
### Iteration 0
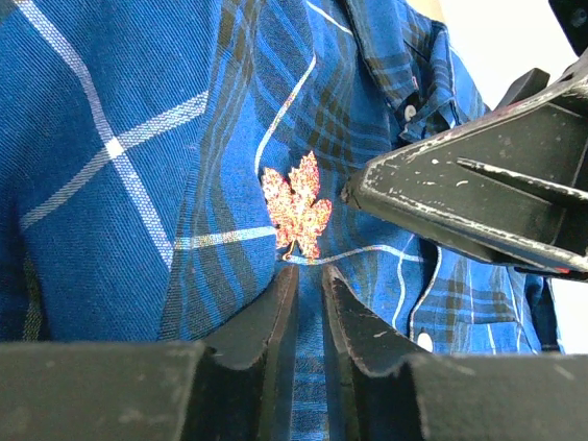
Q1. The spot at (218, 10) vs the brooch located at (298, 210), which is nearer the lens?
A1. It's the spot at (218, 10).


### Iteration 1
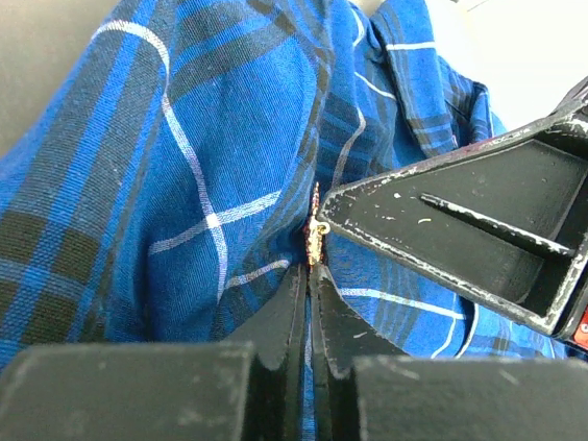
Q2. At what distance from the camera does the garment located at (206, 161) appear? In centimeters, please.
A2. 10.2 cm.


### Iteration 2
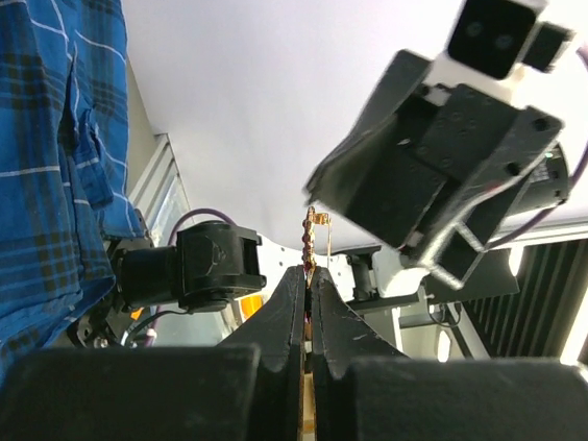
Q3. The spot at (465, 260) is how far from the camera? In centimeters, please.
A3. Looks like 20.7 cm.

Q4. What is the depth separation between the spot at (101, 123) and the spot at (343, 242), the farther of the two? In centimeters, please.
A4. Depth difference is 39.5 cm.

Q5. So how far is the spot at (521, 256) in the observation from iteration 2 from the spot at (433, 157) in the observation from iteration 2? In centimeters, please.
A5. 394.2 cm

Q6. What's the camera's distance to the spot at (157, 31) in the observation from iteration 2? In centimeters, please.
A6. Estimated at 57.1 cm.

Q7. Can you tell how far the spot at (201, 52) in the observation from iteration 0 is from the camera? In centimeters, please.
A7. Looks like 8.5 cm.

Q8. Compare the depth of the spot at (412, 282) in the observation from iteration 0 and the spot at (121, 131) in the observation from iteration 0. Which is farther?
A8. I'd go with the spot at (412, 282) in the observation from iteration 0.

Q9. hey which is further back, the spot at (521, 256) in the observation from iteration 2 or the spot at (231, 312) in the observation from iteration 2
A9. It's the spot at (521, 256) in the observation from iteration 2.

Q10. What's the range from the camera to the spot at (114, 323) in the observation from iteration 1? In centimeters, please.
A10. The camera is 9.0 cm from the spot at (114, 323) in the observation from iteration 1.

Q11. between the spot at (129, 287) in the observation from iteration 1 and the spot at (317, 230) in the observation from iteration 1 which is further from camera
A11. The spot at (317, 230) in the observation from iteration 1 lies farther out.

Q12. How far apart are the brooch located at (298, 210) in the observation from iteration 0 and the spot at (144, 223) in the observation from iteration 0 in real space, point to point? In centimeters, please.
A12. About 8.5 cm, straight-line.

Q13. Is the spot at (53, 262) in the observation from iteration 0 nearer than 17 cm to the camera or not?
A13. yes

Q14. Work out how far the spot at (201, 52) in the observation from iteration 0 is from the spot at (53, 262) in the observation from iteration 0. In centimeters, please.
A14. It's about 5.3 cm.

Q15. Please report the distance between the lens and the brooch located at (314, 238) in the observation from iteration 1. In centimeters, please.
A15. That's 13.7 cm.

